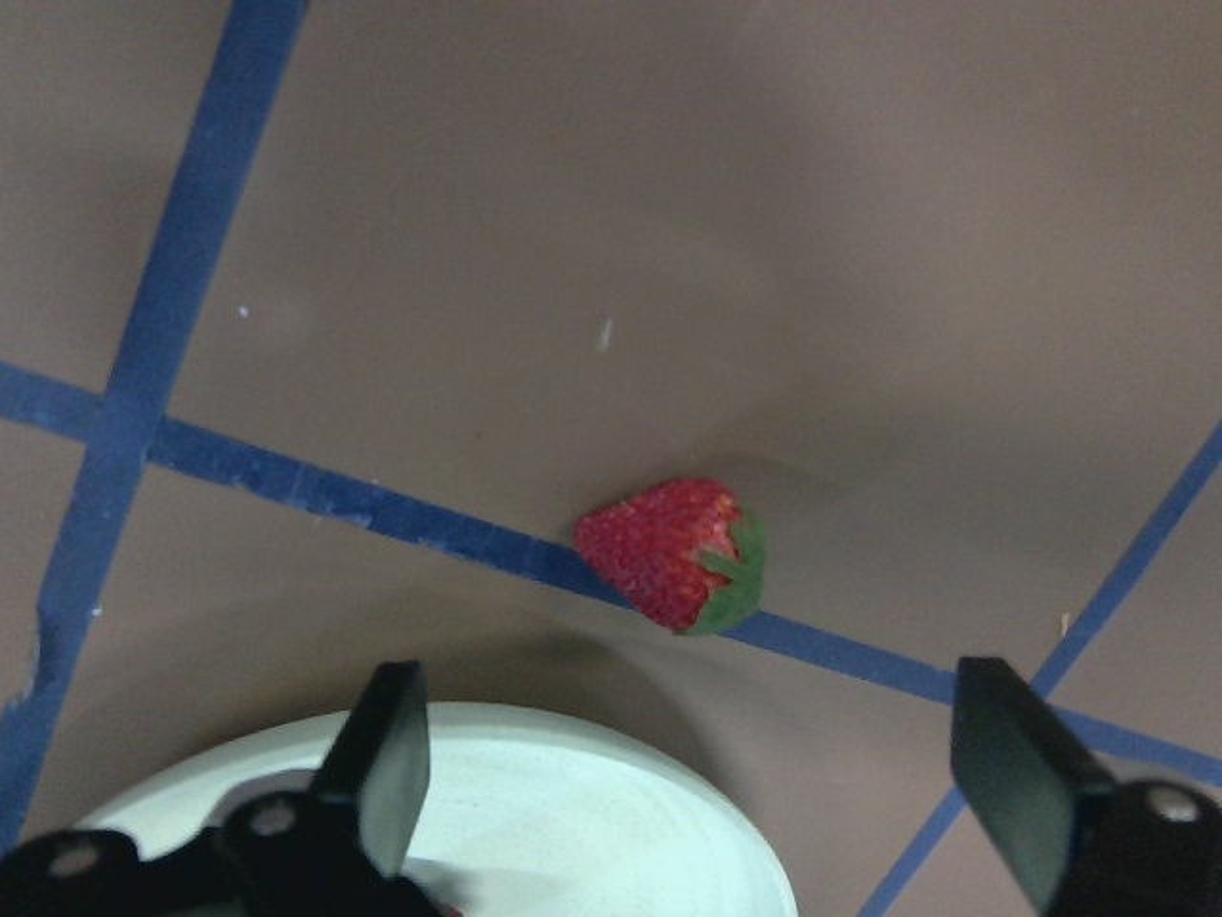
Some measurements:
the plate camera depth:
209 millimetres
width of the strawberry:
33 millimetres
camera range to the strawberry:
167 millimetres
